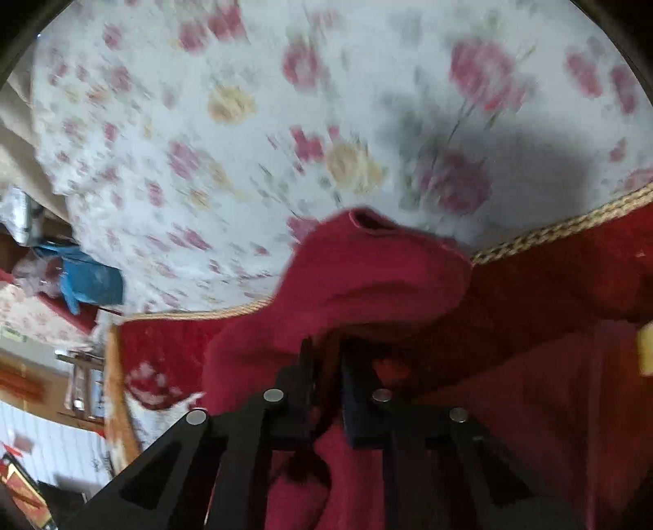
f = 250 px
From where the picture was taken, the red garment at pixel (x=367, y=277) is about 11.1 centimetres away.
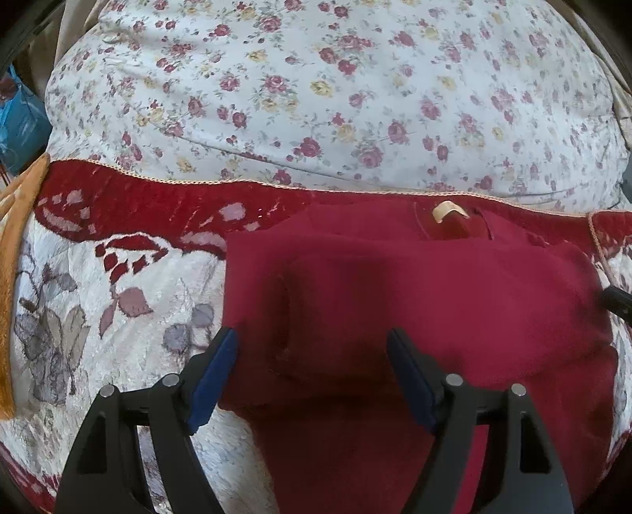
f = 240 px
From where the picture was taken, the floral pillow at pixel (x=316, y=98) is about 24.4 centimetres away.
